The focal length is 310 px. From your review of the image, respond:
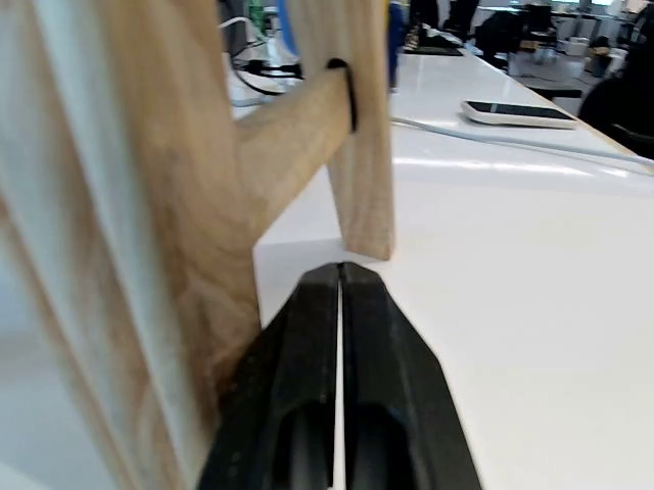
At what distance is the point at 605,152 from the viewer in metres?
0.38

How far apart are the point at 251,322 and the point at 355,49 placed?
0.14 m

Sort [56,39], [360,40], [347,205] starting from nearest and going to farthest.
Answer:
[56,39], [360,40], [347,205]

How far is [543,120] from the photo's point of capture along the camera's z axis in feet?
1.47

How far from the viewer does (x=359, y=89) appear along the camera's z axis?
15.4 centimetres

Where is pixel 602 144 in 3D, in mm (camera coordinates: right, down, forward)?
(361, -155, 410)

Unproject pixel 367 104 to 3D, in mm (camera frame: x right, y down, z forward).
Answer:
(18, -79, 158)

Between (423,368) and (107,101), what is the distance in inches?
2.90

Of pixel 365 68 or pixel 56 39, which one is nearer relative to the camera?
pixel 56 39

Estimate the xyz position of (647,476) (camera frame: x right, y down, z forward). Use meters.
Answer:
(0.128, 0.087, 0.120)

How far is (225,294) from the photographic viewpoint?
0.07 metres

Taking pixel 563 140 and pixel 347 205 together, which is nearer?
pixel 347 205

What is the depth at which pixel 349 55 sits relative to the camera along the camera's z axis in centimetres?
14.6

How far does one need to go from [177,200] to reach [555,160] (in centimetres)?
43.9

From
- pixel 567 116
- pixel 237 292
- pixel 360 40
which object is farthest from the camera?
pixel 567 116

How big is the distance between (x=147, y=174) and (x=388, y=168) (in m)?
0.15

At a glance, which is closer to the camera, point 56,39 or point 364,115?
point 56,39

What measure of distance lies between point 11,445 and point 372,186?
0.21 meters

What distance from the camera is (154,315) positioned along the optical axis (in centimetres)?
6.4

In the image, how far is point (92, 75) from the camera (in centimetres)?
5.0

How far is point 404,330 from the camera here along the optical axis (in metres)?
0.07

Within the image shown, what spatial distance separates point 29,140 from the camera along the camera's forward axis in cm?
5.3
